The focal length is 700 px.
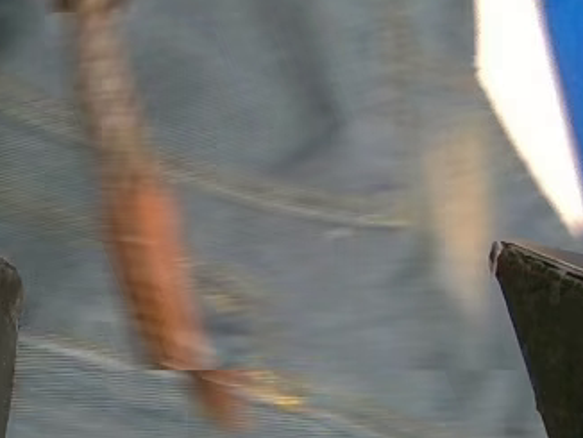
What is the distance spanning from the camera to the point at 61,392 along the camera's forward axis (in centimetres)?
19.1

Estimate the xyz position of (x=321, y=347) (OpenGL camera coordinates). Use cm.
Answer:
(1.0, -4.5, -25.3)

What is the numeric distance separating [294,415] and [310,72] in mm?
132

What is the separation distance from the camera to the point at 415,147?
304mm

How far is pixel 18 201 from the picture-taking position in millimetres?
197

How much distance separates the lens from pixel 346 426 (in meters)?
0.25

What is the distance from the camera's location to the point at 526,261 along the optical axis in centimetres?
9.7

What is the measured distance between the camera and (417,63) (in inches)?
12.41

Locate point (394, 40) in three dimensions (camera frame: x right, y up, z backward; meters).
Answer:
(0.044, 0.077, -0.310)

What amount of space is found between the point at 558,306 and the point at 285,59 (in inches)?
8.16

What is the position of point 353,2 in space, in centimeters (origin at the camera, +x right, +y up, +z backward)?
(2.6, 9.2, -30.4)

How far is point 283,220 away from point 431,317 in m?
0.07

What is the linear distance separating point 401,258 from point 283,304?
6.1 centimetres

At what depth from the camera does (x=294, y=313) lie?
9.83 inches

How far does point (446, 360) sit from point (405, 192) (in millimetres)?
68

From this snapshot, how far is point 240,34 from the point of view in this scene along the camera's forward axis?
0.27m

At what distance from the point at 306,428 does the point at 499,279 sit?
0.15 metres

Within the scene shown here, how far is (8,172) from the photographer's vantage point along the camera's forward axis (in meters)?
0.20
